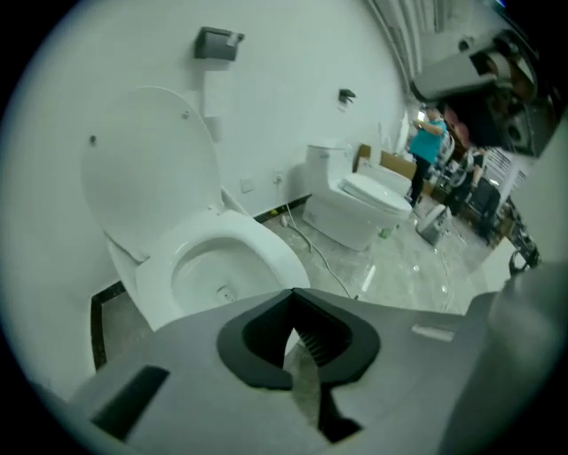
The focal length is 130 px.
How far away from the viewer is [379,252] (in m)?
0.94

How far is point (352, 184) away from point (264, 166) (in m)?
0.55

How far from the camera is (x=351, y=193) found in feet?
2.35

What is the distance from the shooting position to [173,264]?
0.896 feet

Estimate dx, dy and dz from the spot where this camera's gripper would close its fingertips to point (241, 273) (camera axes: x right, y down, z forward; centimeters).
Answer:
(-16.0, 10.7, 32.5)

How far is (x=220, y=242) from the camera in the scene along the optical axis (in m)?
0.39

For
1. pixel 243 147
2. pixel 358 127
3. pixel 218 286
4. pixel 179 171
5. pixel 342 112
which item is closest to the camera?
pixel 179 171

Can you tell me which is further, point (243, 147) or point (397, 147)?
point (397, 147)

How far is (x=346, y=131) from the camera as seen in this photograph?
1191 millimetres

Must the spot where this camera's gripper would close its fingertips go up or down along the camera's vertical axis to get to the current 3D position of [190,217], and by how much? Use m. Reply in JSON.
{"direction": "up", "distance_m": 0.083}

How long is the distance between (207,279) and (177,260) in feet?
0.51

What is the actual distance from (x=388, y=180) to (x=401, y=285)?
1107 millimetres

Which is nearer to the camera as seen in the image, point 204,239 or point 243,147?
point 204,239

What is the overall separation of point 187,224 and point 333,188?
2.475 ft

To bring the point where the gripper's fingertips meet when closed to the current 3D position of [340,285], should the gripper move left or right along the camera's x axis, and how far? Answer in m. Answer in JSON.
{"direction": "right", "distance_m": 0.313}

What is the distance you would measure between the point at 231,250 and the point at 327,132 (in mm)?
1228

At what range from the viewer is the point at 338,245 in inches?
38.04

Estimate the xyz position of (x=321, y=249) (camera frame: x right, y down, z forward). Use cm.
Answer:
(25.3, 16.0, 92.7)

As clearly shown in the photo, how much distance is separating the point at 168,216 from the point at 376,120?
272.2cm

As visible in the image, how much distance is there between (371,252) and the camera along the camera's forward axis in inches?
36.66

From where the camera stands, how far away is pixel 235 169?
2.251ft

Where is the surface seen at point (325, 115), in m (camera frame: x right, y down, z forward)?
(0.320, -0.908, 0.890)

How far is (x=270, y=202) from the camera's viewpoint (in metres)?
1.02

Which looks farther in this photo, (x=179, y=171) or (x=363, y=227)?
(x=363, y=227)

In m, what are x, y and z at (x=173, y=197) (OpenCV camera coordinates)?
(-0.317, -0.082, 0.309)

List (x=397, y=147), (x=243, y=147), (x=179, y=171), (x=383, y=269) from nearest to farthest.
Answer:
1. (x=179, y=171)
2. (x=243, y=147)
3. (x=383, y=269)
4. (x=397, y=147)

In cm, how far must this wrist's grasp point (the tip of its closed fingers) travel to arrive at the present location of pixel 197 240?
34.2
